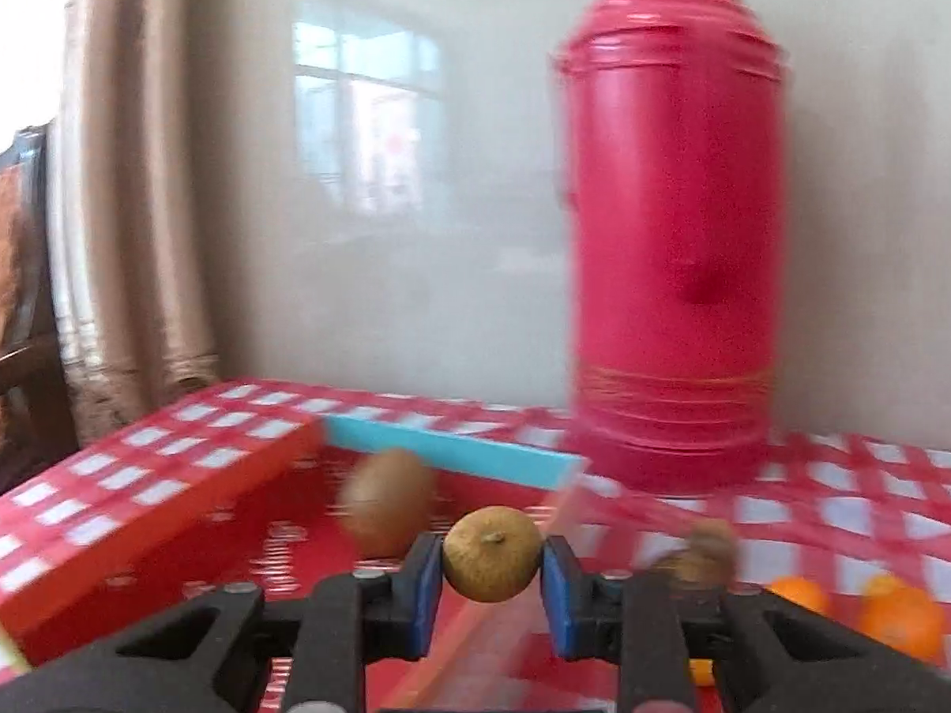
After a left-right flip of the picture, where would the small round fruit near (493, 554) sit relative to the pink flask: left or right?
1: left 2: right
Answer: 2: right
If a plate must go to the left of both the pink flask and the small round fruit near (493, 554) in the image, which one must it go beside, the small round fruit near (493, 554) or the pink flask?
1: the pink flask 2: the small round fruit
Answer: 2: the small round fruit
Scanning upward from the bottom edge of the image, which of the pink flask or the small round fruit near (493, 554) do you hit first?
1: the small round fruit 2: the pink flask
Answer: 1: the small round fruit
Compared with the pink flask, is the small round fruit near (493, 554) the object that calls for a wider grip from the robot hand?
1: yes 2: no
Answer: 2: no
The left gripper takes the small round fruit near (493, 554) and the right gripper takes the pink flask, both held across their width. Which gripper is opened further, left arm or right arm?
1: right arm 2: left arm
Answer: 1: right arm
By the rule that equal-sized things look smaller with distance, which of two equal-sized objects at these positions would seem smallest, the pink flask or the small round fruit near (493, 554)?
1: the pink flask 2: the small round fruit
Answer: 1: the pink flask
